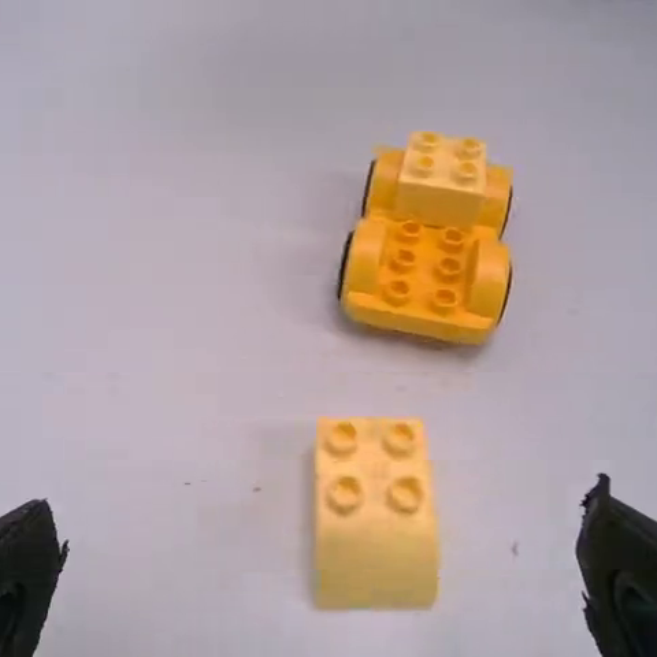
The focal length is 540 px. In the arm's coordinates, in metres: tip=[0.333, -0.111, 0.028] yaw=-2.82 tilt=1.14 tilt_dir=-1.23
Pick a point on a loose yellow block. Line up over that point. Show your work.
Loose yellow block: pixel (374, 513)
Where the gripper would land: (332, 611)
Error right in the image ≈ 0.012 m
Error up in the image ≈ 0.020 m
Image right, in the arm's axes = (cos(yaw), sin(yaw)) = (cos(-2.82), sin(-2.82)) = (-0.949, -0.316)
Image up, in the arm's axes = (-sin(yaw), cos(yaw)) = (0.316, -0.949)
Move = error right × image right + error up × image up = 0.012 × (-0.949, -0.316) + 0.020 × (0.316, -0.949) = (-0.005, -0.023) m
Target = tip + move = (0.333, -0.111) + (-0.005, -0.023) = (0.328, -0.134) m
Distance to move = √((-0.005)² + (-0.023)²) = 0.024 m
Already lined up (within 0.02 m)? 0.024 ≥ 0.02, so no
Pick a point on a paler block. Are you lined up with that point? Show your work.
Paler block: pixel (442, 185)
Where the gripper would land: (332, 611)
Error right in the image ≈ 0.046 m
Error up in the image ≈ 0.137 m
Image right, in the arm's axes = (cos(yaw), sin(yaw)) = (cos(-2.82), sin(-2.82)) = (-0.949, -0.316)
Image up, in the arm's axes = (-sin(yaw), cos(yaw)) = (0.316, -0.949)
Move = error right × image right + error up × image up = 0.046 × (-0.949, -0.316) + 0.137 × (0.316, -0.949) = (0.000, -0.145) m
Target = tip + move = (0.333, -0.111) + (0.000, -0.145) = (0.333, -0.256) m
Distance to move = √(0.000² + (-0.145)²) = 0.145 m
Lined up (within 0.02 m)? 0.145 ≥ 0.02, so no
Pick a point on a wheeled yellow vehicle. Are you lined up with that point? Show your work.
Wheeled yellow vehicle: pixel (431, 245)
Where the gripper would land: (332, 611)
Error right in the image ≈ 0.041 m
Error up in the image ≈ 0.121 m
Image right, in the arm's axes = (cos(yaw), sin(yaw)) = (cos(-2.82), sin(-2.82)) = (-0.949, -0.316)
Image up, in the arm's axes = (-sin(yaw), cos(yaw)) = (0.316, -0.949)
Move = error right × image right + error up × image up = 0.041 × (-0.949, -0.316) + 0.121 × (0.316, -0.949) = (-0.001, -0.128) m
Target = tip + move = (0.333, -0.111) + (-0.001, -0.128) = (0.332, -0.239) m
Distance to move = √((-0.001)² + (-0.128)²) = 0.128 m
Lined up (within 0.02 m)? 0.128 ≥ 0.02, so no
